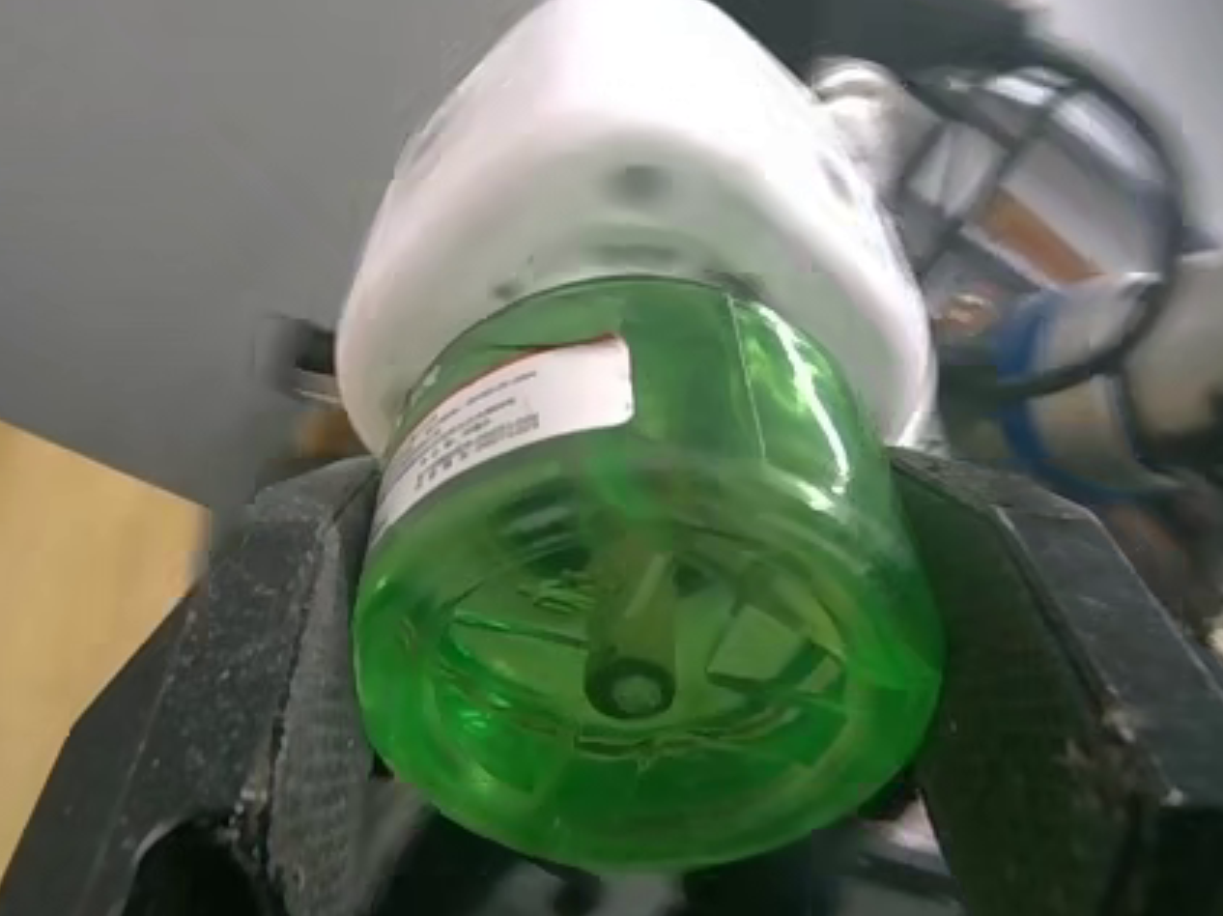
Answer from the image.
[request] How wide do my fingers need to spread to hold the green liquid bottle seen at column 644, row 630 in centimetres?
[reply] Approx. 4.0 cm.
[request] Estimate depth: the green liquid bottle seen at column 644, row 630. Measure in centimetres.
[reply] Approx. 8.2 cm.
